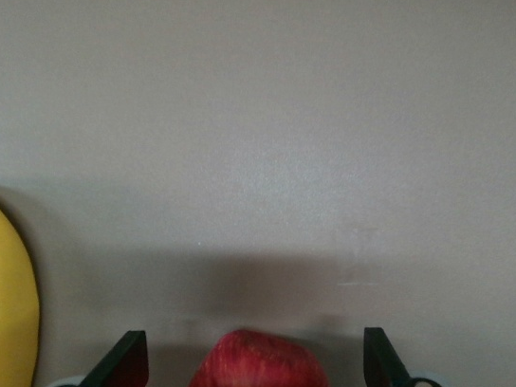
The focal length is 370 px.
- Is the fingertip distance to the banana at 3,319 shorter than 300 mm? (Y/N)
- Y
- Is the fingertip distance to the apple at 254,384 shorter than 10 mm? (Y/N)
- N
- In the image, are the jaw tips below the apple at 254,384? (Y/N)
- N
